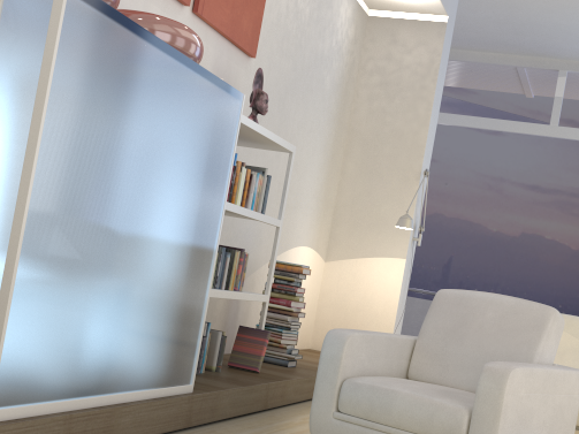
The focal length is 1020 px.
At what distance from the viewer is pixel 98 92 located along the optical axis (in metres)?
3.43

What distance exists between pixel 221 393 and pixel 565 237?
13304mm

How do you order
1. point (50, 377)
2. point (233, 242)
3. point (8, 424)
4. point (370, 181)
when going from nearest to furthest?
point (8, 424)
point (50, 377)
point (233, 242)
point (370, 181)

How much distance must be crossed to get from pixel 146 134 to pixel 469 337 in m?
1.93

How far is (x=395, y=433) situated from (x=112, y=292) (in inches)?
55.4

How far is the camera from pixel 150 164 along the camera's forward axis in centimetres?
389

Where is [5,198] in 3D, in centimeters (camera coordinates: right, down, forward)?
(-88, -6, 314)

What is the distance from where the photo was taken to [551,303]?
1719 cm

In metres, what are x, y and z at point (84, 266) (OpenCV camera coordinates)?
(-0.71, 0.17, 3.51)

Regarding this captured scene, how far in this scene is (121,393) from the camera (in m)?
3.94

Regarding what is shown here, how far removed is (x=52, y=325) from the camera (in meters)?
3.36

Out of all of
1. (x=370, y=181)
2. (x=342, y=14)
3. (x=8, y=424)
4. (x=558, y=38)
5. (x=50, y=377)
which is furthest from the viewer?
(x=558, y=38)

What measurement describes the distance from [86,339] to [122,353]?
32 cm

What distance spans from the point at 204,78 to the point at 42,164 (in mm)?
1245

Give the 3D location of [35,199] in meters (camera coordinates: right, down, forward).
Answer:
(-0.79, -0.05, 3.15)

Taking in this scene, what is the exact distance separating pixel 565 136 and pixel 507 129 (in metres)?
0.62

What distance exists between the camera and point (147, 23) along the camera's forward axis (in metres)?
4.16

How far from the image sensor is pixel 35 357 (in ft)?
10.8

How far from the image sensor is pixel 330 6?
8.10m

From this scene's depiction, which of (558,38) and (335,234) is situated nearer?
(335,234)

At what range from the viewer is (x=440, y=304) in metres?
5.04

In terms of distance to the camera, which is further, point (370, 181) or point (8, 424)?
point (370, 181)

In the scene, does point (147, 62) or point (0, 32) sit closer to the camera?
point (0, 32)
